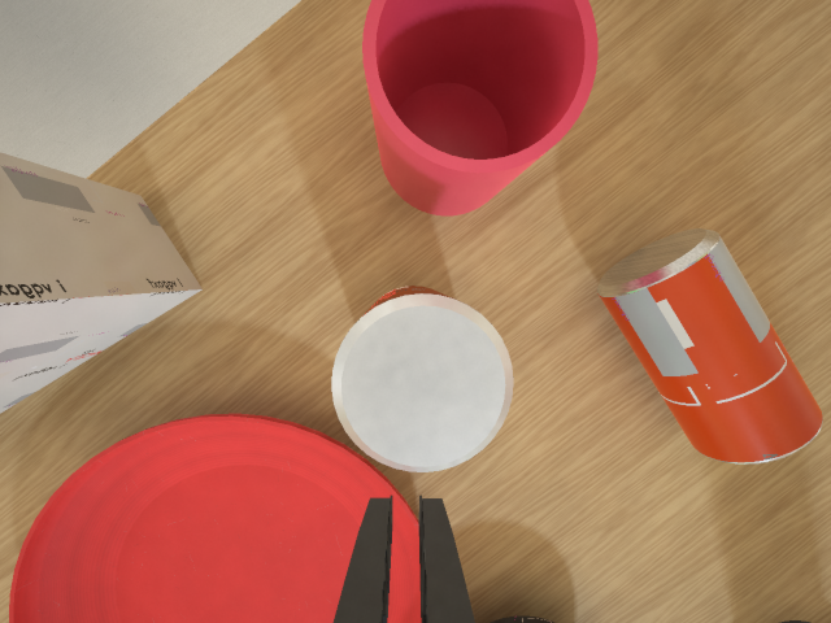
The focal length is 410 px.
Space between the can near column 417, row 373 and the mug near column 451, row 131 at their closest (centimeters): 4.5
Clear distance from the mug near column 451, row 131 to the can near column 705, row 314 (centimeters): 8.0
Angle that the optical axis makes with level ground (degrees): 85
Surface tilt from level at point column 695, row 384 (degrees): 50
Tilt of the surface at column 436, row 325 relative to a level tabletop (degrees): 0
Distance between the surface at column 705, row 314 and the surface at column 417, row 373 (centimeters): 15.7
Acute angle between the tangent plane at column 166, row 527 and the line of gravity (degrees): 90
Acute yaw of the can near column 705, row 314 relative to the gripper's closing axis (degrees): 55
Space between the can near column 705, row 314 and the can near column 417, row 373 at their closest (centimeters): 7.8
